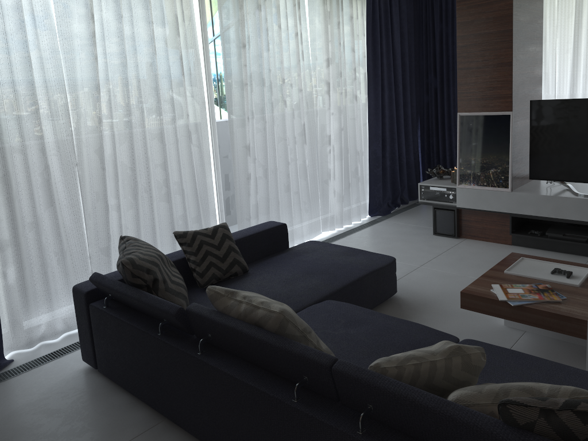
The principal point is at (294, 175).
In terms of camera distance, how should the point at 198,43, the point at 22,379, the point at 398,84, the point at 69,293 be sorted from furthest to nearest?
the point at 398,84
the point at 198,43
the point at 69,293
the point at 22,379

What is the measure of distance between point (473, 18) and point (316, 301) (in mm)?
2990

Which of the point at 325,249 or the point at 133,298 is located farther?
the point at 325,249

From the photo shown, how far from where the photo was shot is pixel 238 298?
83.5 inches

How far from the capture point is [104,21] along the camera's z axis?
3479mm

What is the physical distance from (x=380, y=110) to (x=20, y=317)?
4114 mm

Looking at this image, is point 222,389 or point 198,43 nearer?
point 222,389

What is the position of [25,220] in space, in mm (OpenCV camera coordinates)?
(-1682, 285, 3178)

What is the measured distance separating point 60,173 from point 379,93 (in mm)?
3629

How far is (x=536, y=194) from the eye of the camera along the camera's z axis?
432 cm

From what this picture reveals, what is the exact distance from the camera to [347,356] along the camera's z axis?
7.46 feet

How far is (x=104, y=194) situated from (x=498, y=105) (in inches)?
131

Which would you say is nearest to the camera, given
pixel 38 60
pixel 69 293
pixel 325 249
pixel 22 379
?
pixel 22 379

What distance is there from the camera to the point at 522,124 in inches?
180

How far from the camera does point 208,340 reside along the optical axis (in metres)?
2.22

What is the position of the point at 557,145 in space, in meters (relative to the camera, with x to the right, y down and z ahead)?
(2.24, -0.25, 4.32)

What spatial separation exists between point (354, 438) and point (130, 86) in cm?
287

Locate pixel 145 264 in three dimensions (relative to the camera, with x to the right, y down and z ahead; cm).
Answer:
(-76, 45, 258)

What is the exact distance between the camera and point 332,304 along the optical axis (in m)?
2.89

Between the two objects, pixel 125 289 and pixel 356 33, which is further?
pixel 356 33

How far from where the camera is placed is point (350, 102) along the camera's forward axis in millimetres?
5476

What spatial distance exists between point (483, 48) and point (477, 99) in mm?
442

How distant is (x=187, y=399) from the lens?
2227 mm
